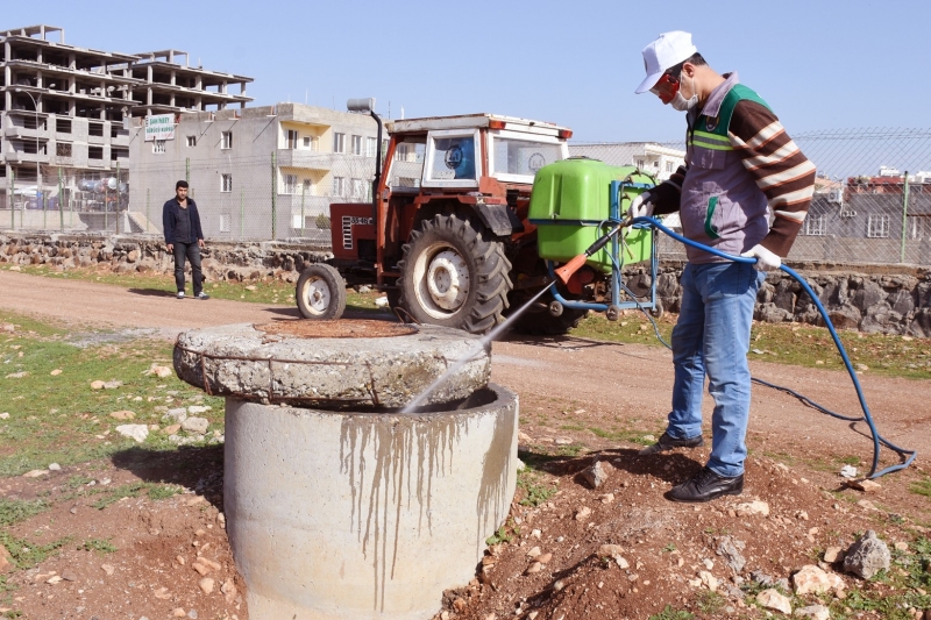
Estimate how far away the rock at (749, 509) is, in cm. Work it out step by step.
Opposite edges: (734, 507), (769, 508)
Physical span ~ 14.8 cm
Apparent span = sqrt((769 - 734)**2 + (508 - 507)**2) = 35 px
Focal length ~ 900 px
Depth = focal length * physical span / apparent span = 900 * 14.8 / 35 = 380.6 cm
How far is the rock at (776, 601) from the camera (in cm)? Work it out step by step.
Opposite edges: (755, 597), (792, 608)
Physical span ~ 13.4 cm
Apparent span = sqrt((792 - 755)**2 + (608 - 597)**2) = 39 px
Depth = focal length * physical span / apparent span = 900 * 13.4 / 39 = 309.2 cm
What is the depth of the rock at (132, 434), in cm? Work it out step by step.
Opposite edges: (115, 430), (149, 432)
Physical span ~ 20.7 cm
Apparent span = sqrt((149 - 115)**2 + (432 - 430)**2) = 34 px
Depth = focal length * physical span / apparent span = 900 * 20.7 / 34 = 547.9 cm
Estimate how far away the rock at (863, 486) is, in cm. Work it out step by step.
Opposite edges: (846, 484), (881, 485)
Physical span ~ 16.5 cm
Apparent span = sqrt((881 - 846)**2 + (485 - 484)**2) = 35 px
Depth = focal length * physical span / apparent span = 900 * 16.5 / 35 = 424.3 cm
